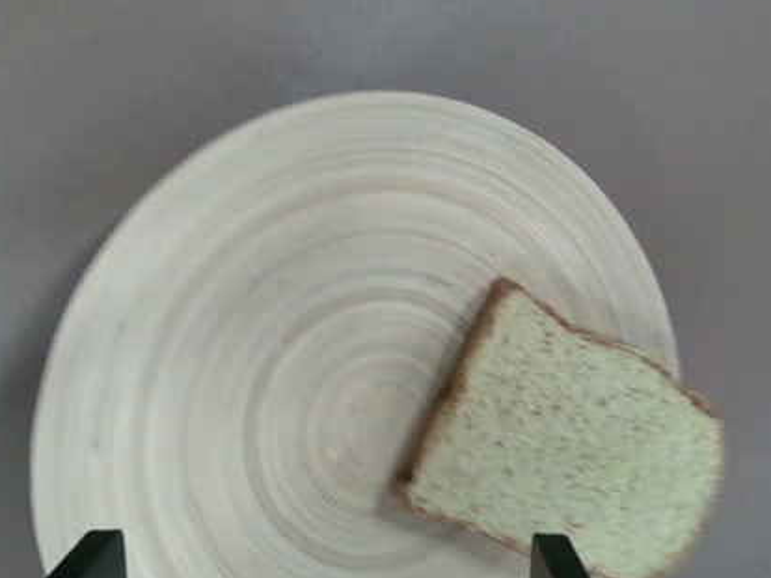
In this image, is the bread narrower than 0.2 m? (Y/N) Y
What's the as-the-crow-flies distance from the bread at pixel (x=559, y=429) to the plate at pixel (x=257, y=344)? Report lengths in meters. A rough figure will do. ~0.15 m
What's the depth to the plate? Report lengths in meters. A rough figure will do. ~0.31 m
